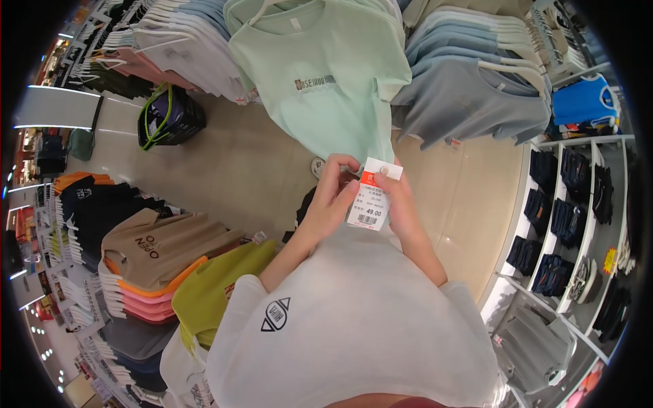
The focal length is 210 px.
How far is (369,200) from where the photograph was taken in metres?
0.25

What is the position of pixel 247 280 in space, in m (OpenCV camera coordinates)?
(-0.136, 0.120, 0.335)

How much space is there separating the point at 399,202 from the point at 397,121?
729 mm

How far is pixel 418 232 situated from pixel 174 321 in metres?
0.80

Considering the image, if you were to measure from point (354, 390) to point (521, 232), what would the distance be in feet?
5.67

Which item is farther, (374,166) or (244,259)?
(244,259)

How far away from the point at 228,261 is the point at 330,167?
65.0 centimetres

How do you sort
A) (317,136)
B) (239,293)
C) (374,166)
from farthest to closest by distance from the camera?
(317,136), (239,293), (374,166)

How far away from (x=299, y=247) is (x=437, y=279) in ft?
0.80

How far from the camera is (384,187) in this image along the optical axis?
0.23m

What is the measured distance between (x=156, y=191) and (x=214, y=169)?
2.057 ft

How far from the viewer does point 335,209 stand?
25.7cm

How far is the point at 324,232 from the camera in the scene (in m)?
0.28

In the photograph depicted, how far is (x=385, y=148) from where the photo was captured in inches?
9.21

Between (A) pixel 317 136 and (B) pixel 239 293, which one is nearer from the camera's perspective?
(B) pixel 239 293

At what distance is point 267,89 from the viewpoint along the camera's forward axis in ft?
1.61

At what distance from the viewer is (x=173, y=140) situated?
1.19m

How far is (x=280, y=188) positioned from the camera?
1422 mm

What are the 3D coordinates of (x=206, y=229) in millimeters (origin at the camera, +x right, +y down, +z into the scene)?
(-618, 92, 965)

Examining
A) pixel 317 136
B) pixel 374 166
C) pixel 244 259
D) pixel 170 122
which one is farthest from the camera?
pixel 170 122

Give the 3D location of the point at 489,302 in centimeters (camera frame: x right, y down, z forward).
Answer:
(134.7, 74.7, 119.7)

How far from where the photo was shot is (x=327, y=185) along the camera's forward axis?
0.879ft

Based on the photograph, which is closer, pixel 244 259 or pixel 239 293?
pixel 239 293
